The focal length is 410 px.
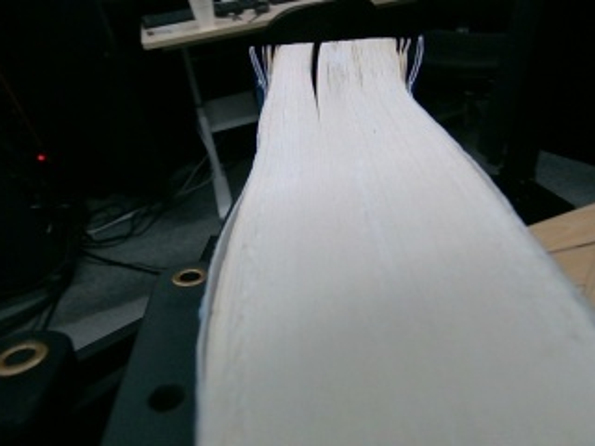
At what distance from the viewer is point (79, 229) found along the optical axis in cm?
166.4

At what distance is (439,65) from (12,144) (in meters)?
1.711

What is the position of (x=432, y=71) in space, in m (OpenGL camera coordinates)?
(0.583, 0.655, -1.721)

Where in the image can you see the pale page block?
(382, 279)

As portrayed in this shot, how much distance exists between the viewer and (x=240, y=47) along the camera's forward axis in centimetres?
178.1

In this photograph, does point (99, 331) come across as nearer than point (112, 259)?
Yes

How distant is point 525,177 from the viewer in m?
1.430

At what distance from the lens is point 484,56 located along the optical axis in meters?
1.641

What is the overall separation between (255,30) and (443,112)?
3.793 ft

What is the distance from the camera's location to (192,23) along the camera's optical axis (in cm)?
133.5

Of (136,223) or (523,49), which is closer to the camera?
(523,49)

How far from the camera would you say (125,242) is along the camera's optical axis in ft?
5.487

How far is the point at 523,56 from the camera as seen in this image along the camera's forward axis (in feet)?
3.915

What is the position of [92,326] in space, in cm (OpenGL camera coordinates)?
(-65.7, -33.1, -130.8)

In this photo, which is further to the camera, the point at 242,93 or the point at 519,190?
the point at 242,93

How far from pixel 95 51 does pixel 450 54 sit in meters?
1.386

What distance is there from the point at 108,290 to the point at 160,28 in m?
0.908

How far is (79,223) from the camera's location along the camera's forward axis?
1689 millimetres
